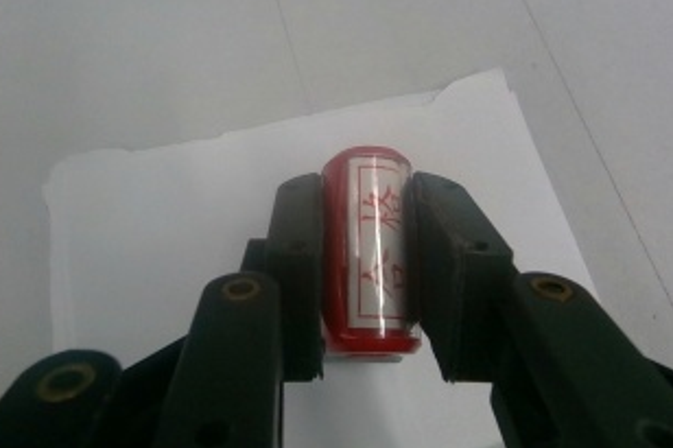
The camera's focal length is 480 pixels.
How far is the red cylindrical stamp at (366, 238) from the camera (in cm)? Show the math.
Real size ≈ 4.0 cm
Opposite edges: (362, 147), (372, 354)
Apparent size = sqrt((372 - 362)^2 + (354 - 147)^2) = 207 px
Distance = focal length * real size / apparent size = 480 * 4.0 / 207 = 9.3 cm
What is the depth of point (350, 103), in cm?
16.2
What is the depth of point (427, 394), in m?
0.129
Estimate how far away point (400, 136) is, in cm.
15.4
